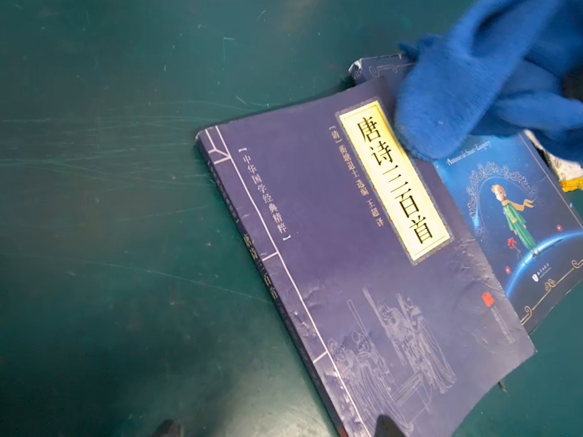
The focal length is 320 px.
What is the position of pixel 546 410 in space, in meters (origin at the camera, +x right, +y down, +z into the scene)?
(0.169, 0.120, 0.215)

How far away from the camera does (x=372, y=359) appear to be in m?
0.155

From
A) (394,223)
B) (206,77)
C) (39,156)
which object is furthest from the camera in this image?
(394,223)

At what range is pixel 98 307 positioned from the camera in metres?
0.111

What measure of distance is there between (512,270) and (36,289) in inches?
10.81

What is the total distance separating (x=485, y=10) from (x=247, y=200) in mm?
163

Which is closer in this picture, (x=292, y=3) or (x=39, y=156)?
(x=39, y=156)

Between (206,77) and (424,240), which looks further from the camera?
(424,240)

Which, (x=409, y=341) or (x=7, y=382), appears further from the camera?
(x=409, y=341)

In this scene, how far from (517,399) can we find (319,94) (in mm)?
219

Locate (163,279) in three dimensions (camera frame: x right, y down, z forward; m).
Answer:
(-0.051, 0.023, 0.125)

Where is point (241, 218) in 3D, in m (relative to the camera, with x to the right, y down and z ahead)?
(-0.023, 0.000, 0.144)

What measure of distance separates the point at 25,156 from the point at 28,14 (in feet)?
0.199

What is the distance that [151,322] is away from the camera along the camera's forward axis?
0.118 meters

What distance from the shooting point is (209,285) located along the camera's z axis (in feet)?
0.435

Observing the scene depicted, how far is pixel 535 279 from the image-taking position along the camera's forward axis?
24.2 centimetres

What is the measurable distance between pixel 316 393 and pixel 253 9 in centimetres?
20.0

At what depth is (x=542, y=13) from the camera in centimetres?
17.0

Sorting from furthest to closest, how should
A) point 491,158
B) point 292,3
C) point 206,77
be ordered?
point 491,158
point 292,3
point 206,77

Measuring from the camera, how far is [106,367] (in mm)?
107

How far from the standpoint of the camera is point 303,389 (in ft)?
0.458

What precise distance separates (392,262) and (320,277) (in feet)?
0.157

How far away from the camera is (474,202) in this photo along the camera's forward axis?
23.3 cm
